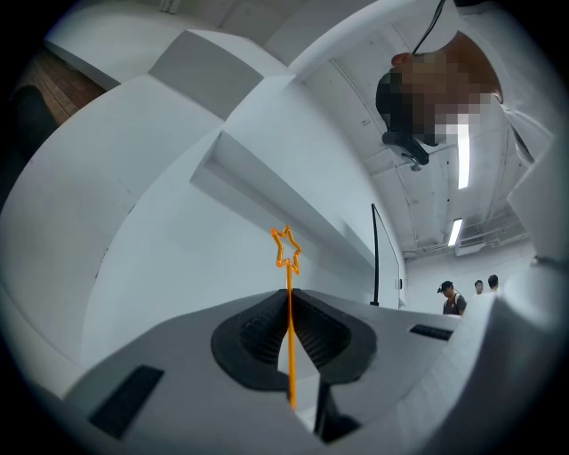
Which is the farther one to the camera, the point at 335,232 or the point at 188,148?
the point at 335,232

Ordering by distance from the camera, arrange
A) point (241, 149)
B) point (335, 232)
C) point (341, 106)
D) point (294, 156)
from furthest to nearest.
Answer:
1. point (341, 106)
2. point (335, 232)
3. point (294, 156)
4. point (241, 149)

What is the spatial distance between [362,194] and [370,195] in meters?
0.422

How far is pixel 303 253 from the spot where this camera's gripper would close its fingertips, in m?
0.609

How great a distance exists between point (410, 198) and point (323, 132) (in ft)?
7.437

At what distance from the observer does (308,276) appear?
0.691 m

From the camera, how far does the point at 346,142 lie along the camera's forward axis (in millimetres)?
1460

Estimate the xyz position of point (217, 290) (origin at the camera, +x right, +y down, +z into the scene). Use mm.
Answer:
(-233, 215, 397)

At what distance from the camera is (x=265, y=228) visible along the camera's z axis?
1.908ft

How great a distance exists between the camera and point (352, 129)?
1467 millimetres

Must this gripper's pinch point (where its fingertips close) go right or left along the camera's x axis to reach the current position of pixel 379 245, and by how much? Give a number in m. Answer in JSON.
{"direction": "right", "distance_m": 0.487}

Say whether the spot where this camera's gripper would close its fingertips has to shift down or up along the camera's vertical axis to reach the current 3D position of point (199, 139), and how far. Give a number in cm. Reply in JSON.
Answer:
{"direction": "up", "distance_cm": 28.1}

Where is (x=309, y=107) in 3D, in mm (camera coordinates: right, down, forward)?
(205, -1059, 960)

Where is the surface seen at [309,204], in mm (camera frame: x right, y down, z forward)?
(100, -94, 578)

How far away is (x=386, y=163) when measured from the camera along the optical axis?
1.674 m

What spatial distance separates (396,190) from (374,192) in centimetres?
61.2

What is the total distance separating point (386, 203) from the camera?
2.307 m

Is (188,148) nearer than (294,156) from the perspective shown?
Yes

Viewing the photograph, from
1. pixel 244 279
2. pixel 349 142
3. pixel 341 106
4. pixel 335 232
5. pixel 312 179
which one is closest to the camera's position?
pixel 244 279

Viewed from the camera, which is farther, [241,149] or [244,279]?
[244,279]

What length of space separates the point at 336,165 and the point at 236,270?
971 mm

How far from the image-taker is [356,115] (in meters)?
1.296

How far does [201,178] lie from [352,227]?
0.883 meters

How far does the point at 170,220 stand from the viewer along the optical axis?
0.346 meters

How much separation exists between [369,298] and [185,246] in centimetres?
169.2

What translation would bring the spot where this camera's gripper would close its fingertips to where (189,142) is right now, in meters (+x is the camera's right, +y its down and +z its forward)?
(-0.252, -0.265, 0.152)

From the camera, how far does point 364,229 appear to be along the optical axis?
103.7 centimetres
